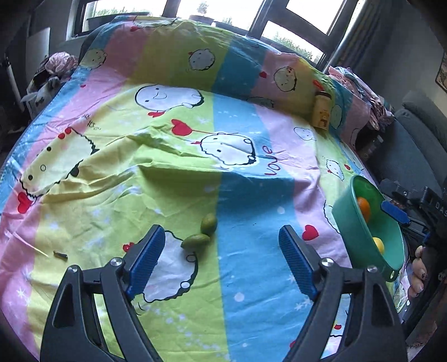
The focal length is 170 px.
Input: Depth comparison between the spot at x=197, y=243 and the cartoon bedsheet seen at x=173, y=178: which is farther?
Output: The cartoon bedsheet seen at x=173, y=178
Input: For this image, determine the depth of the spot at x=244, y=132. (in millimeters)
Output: 332mm
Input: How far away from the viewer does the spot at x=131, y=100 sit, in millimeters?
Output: 302mm
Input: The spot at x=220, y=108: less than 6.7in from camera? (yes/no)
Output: No
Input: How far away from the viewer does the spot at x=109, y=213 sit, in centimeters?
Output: 15.0cm
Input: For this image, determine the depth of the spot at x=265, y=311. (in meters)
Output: 0.144m
